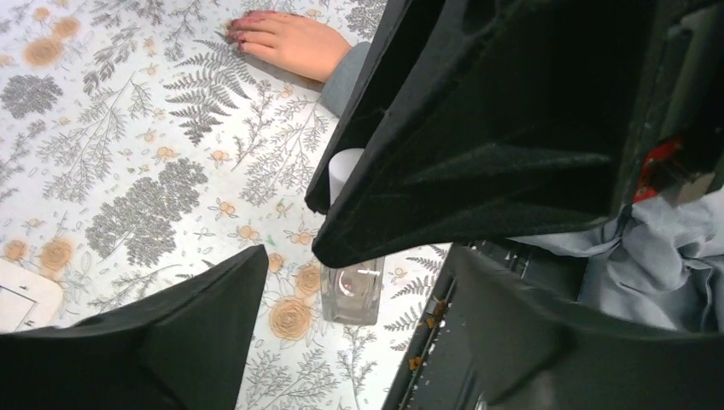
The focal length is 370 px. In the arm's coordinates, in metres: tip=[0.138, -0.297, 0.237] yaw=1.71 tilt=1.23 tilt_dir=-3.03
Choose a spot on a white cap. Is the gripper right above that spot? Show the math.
White cap: pixel (342, 162)
Going straight down, the gripper lands at: (358, 255)
Gap right in the picture ≈ -0.008 m
Gap up in the picture ≈ 0.013 m
Picture right, in the arm's axes = (cos(yaw), sin(yaw)) = (cos(1.71), sin(1.71)) = (-0.139, 0.990)
Picture up, in the arm's axes = (-sin(yaw), cos(yaw)) = (-0.990, -0.139)
Move = gap right × picture right + gap up × picture up = -0.008 × (-0.139, 0.990) + 0.013 × (-0.990, -0.139) = (-0.012, -0.010) m
Target = tip + move = (0.138, -0.297) + (-0.012, -0.010) = (0.126, -0.307) m
Distance to move = √((-0.012)² + (-0.010)²) = 0.016 m
Lined up (within 0.02 m)? 0.016 < 0.02, so yes
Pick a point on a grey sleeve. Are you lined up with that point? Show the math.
Grey sleeve: pixel (338, 89)
Going straight down, the gripper lands at: (358, 255)
Gap right in the picture ≈ -0.013 m
Gap up in the picture ≈ 0.226 m
Picture right, in the arm's axes = (cos(yaw), sin(yaw)) = (cos(1.71), sin(1.71)) = (-0.139, 0.990)
Picture up, in the arm's axes = (-sin(yaw), cos(yaw)) = (-0.990, -0.139)
Move = gap right × picture right + gap up × picture up = -0.013 × (-0.139, 0.990) + 0.226 × (-0.990, -0.139) = (-0.222, -0.044) m
Target = tip + move = (0.138, -0.297) + (-0.222, -0.044) = (-0.084, -0.341) m
Distance to move = √((-0.222)² + (-0.044)²) = 0.226 m
Lined up (within 0.02 m)? 0.226 ≥ 0.02, so no
